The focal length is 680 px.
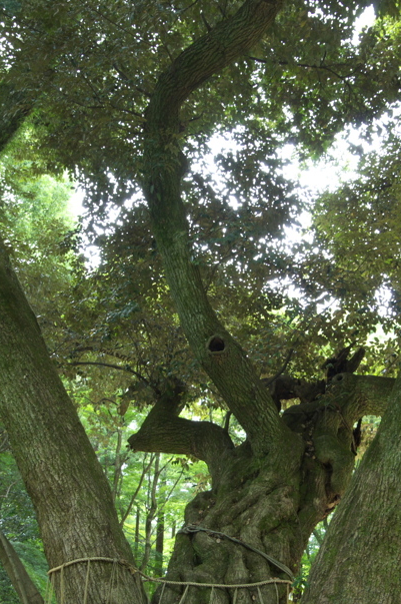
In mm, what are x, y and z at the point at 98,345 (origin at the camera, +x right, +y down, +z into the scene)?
(-1202, 529, 8133)

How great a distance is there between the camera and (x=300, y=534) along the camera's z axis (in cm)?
584

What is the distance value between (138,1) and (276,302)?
3449mm

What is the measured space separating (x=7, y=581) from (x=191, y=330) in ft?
23.5

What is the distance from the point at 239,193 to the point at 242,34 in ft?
6.72

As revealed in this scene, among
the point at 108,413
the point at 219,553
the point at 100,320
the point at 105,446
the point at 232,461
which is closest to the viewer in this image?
the point at 219,553

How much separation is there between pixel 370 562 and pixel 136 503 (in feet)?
29.8

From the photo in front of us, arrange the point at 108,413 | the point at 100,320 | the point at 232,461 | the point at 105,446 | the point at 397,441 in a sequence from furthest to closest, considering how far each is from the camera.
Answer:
1. the point at 105,446
2. the point at 108,413
3. the point at 100,320
4. the point at 232,461
5. the point at 397,441

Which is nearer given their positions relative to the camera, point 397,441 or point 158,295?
point 397,441

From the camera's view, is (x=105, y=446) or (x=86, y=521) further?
(x=105, y=446)

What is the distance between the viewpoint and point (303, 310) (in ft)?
25.8

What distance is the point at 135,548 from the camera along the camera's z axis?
12.0 m

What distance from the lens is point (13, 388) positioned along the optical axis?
5480 millimetres

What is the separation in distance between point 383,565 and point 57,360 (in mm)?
4648

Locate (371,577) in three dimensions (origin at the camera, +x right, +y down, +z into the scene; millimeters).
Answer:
(1097, 1769, 4190)

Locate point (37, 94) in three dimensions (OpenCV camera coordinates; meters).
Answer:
(-1.65, -2.09, 7.30)

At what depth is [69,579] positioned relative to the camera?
4.84 metres

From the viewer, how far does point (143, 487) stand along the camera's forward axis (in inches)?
565

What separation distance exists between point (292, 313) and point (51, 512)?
384 cm

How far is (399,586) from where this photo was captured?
165 inches

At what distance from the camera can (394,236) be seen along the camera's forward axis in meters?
8.05

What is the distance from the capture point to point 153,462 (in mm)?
12284
